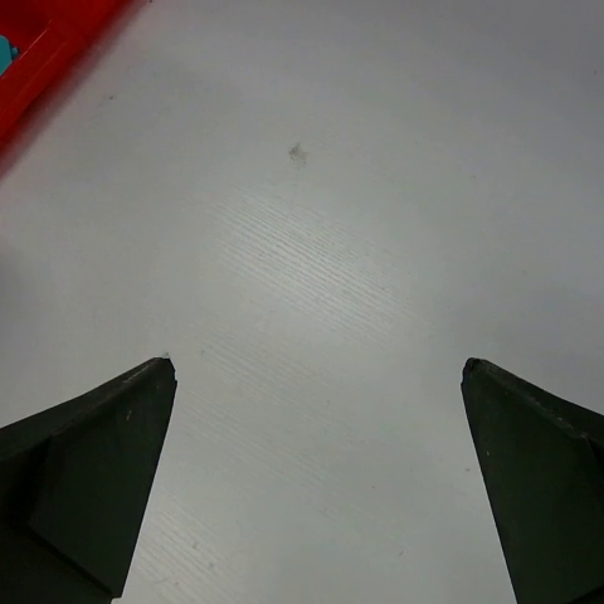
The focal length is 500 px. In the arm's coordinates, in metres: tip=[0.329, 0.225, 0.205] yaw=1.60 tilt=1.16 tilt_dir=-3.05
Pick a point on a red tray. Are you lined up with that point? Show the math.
Red tray: at (52, 30)
Spot straight below the gripper: (362, 416)
Offset right in the image ≈ -0.260 m
Offset up in the image ≈ 0.327 m
Image right, in the arm's axes = (cos(yaw), sin(yaw)) = (cos(1.60), sin(1.60)) = (-0.029, 1.000)
Image up, in the arm's axes = (-sin(yaw), cos(yaw)) = (-1.000, -0.029)
Move = offset right × image right + offset up × image up = -0.260 × (-0.029, 1.000) + 0.327 × (-1.000, -0.029) = (-0.319, -0.269) m
New position = tip + move = (0.329, 0.225) + (-0.319, -0.269) = (0.010, -0.044) m
Length of the move = √((-0.319)² + (-0.269)²) = 0.417 m
Lined up (within 0.02 m)? 0.417 ≥ 0.02, so no
